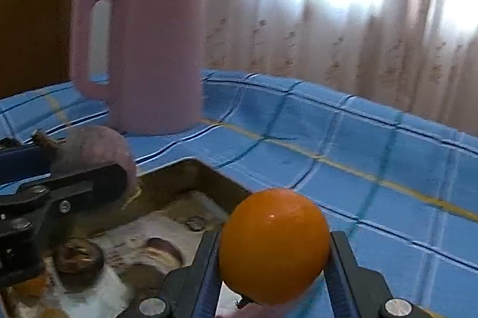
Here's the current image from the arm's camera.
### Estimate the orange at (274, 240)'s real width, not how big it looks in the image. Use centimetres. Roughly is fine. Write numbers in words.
three centimetres

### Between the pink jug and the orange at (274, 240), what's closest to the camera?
the orange

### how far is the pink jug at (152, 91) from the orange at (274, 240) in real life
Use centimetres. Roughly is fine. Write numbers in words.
thirty-seven centimetres

